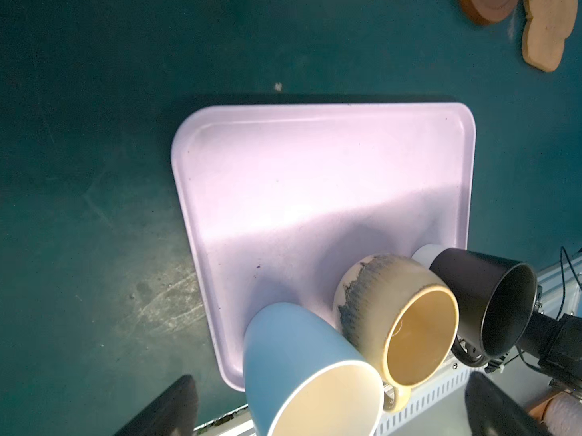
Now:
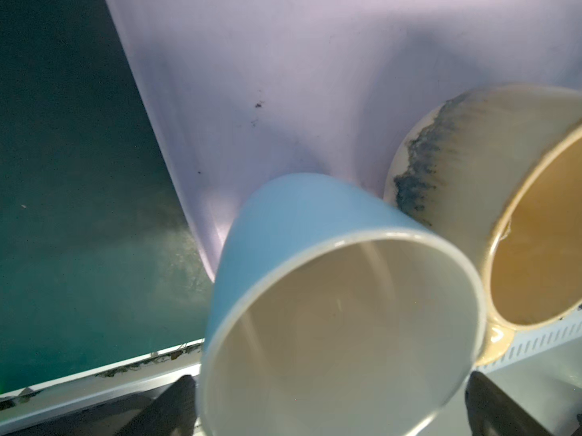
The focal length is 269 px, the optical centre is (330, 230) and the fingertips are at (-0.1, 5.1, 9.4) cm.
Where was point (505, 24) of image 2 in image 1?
[391, 209]
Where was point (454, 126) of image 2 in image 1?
[366, 286]
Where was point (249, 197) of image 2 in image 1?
[252, 321]
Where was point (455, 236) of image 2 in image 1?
[369, 346]
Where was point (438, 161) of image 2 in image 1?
[359, 304]
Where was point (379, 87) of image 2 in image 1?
[326, 249]
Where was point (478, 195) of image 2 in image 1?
[378, 325]
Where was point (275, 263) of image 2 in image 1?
[287, 390]
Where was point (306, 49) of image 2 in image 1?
[286, 235]
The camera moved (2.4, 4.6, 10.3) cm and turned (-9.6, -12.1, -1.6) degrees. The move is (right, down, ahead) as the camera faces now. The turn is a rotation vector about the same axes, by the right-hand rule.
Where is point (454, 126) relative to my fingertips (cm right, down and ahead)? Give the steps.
In image 1: (366, 286)
Lens distortion: small, but non-square pixels can throw off triangulation
Depth ≈ 11.3 cm
Right of the camera ≈ 5.2 cm
Down from the camera ≈ -4.1 cm
Offset = (right, down, depth) - fingertips = (5.2, -4.1, 11.3) - (-0.1, 5.1, 9.4) = (5.3, -9.2, 1.9) cm
Would the fingertips close on that exact spot? no
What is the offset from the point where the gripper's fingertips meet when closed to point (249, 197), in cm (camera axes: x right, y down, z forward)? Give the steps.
In image 1: (252, 321)
Lens distortion: small, but non-square pixels can throw off triangulation
Depth ≈ 14.4 cm
Right of the camera = (x - centre x) × depth / focal length = (249 - 330) × 14.4 / 269 = -4.3 cm
Down from the camera = (y - centre y) × depth / focal length = (197 - 230) × 14.4 / 269 = -1.8 cm
Offset = (right, down, depth) - fingertips = (-4.3, -1.8, 14.4) - (-0.1, 5.1, 9.4) = (-4.2, -6.9, 5.0) cm
Would the fingertips close on that exact spot? no
